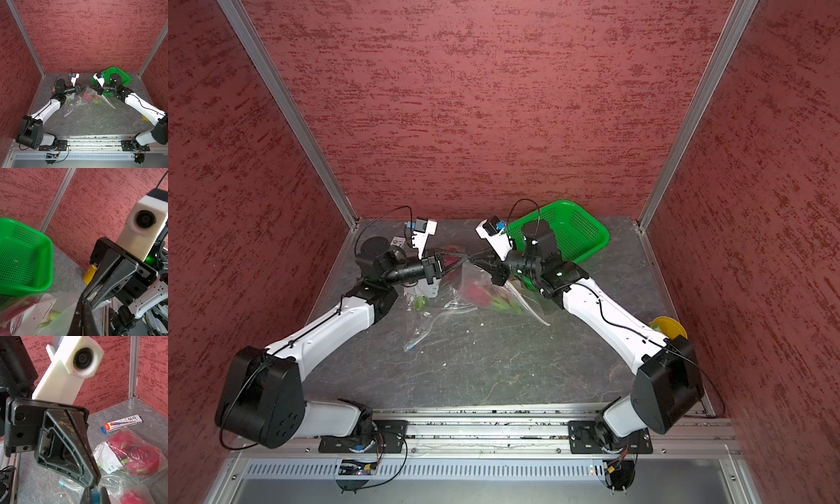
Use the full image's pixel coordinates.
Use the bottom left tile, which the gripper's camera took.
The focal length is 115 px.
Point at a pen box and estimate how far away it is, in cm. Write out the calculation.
Location: (122, 423)
Edges: (101, 429), (141, 418)
Apparent size = √((141 - 101)² + (429 - 418)²) = 41 px
True size ≈ 20.4 cm
Distance = focal length × true size / apparent size = 115 × 20.4 / 41 = 57.2 cm
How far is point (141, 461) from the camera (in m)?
0.342
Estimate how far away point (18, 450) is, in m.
0.136
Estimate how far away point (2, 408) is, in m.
0.179
